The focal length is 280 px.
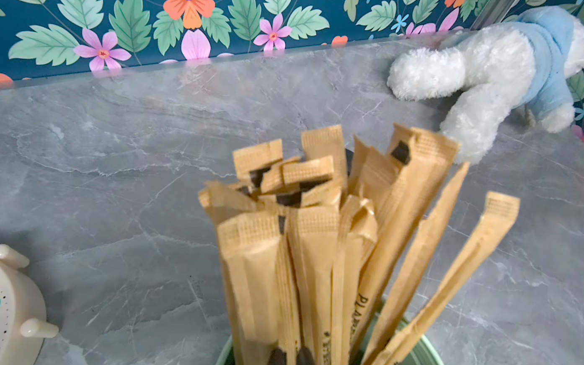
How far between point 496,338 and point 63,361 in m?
0.402

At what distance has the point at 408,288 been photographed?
0.361ft

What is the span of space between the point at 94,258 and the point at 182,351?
0.390ft

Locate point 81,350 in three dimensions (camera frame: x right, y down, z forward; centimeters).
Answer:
(-17.4, 13.0, 22.6)

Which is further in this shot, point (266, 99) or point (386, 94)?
point (386, 94)

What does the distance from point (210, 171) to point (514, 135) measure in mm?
469

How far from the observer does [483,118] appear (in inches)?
14.38

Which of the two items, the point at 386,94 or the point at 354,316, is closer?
the point at 354,316

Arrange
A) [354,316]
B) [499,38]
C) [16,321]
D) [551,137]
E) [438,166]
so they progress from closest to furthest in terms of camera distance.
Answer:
[438,166], [354,316], [16,321], [499,38], [551,137]

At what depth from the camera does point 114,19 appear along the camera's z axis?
0.371 metres

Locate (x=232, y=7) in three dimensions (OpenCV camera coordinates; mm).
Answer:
(-84, -229, 414)

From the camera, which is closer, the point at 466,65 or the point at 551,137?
the point at 466,65

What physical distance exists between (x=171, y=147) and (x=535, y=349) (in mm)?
451

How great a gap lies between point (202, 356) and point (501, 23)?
0.542 meters

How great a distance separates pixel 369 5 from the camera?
0.494 metres

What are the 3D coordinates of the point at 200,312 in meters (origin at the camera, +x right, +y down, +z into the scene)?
(-0.084, 0.113, 0.253)

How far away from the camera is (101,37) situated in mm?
381

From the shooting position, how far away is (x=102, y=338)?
0.232 meters

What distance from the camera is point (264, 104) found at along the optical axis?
1.313ft

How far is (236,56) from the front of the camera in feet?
1.501

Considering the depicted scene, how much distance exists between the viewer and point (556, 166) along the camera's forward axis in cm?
42.8

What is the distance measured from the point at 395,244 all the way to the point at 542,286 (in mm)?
351

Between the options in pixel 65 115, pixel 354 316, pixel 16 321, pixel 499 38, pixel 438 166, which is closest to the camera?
pixel 438 166
